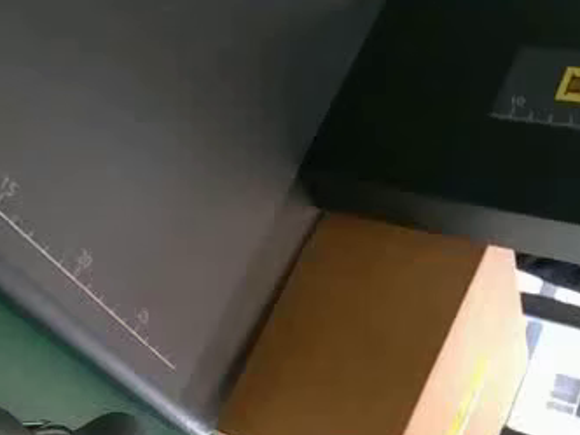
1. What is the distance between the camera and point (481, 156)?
41.2 centimetres
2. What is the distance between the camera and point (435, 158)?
42.2 centimetres
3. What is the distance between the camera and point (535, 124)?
40.9 centimetres
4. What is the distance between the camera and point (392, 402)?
45.3 centimetres
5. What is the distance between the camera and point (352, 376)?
46.5 centimetres
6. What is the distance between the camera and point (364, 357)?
47.0 centimetres
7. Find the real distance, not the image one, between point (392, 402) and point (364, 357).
3.4 centimetres
